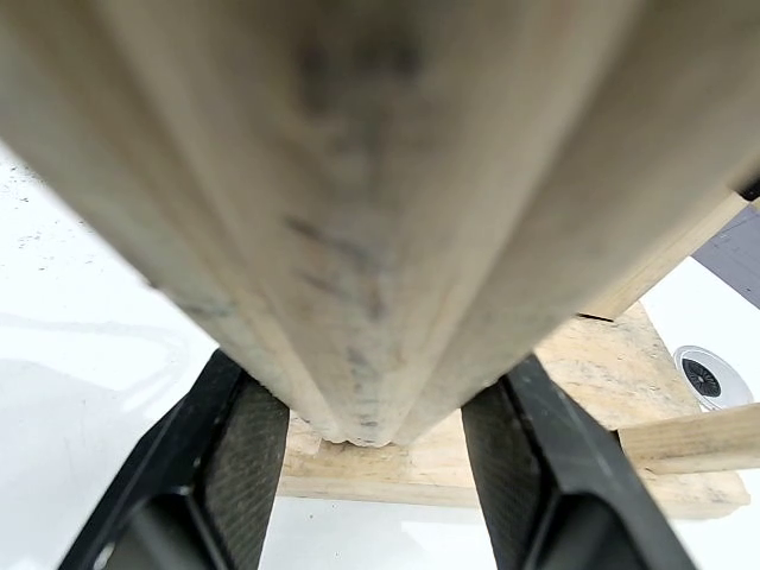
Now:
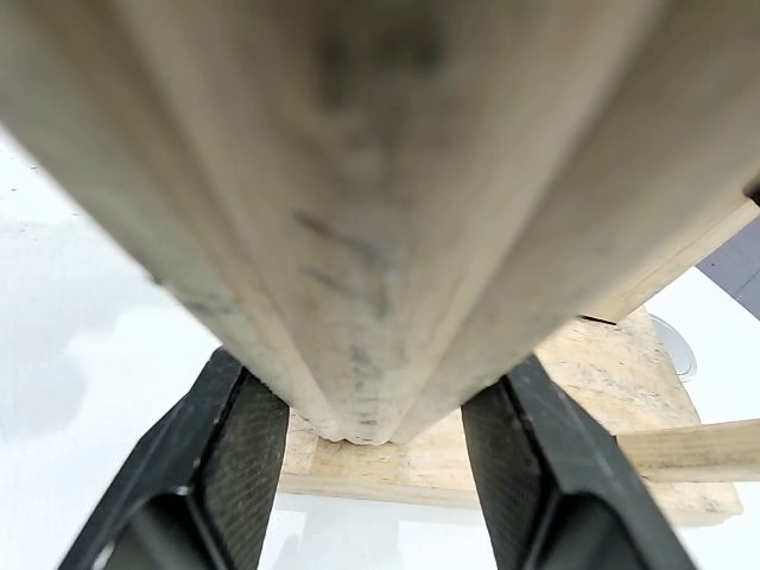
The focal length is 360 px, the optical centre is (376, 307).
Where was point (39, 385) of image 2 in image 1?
[107, 422]
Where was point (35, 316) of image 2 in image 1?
[104, 351]
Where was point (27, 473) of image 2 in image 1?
hidden
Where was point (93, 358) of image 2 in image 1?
[159, 395]
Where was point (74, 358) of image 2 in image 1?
[141, 395]
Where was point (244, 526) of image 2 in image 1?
on the gripper
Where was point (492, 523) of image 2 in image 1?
on the gripper
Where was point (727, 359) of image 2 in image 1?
out of view
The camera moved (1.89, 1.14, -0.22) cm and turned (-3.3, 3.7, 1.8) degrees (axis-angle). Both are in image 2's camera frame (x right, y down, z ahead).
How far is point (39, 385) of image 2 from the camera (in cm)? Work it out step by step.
In image 1: (107, 422)
Lens distortion: small
Without the rotation = (107, 422) rotated by (3.3, -3.7, -1.8) degrees = (78, 414)
Disparity in x = 78 - 39 = 39 px
Pixels from centre = 78 - 376 = -298 px
Depth = (focal length * move right - pixels from centre * move ahead) / disparity = (360 * 1.89 - (-298) * (-0.22)) / 39 = (680.4 - 65.56) / 39 = 614.84 / 39 = 15.8 cm
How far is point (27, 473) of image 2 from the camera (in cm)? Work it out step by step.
In image 1: hidden, so can't triangulate
Estimated depth: about 13.2 cm
